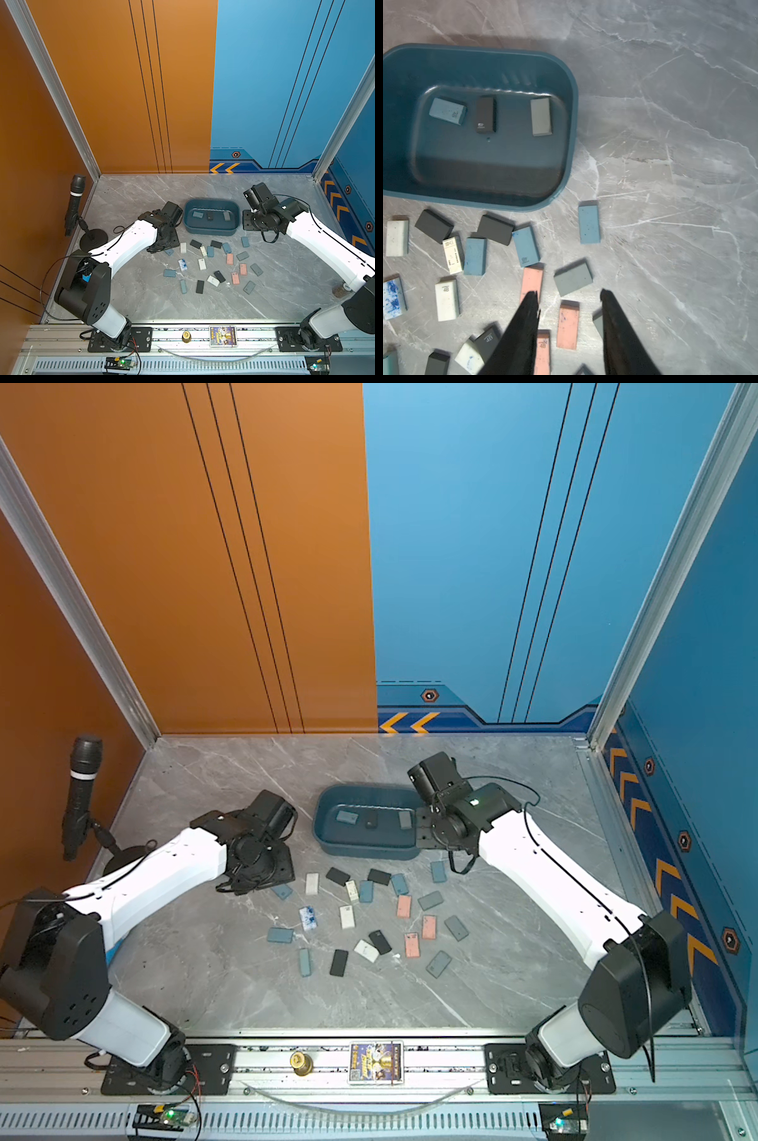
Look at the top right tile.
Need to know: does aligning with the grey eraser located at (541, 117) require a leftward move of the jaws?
yep
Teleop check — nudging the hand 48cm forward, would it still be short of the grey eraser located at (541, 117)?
nope
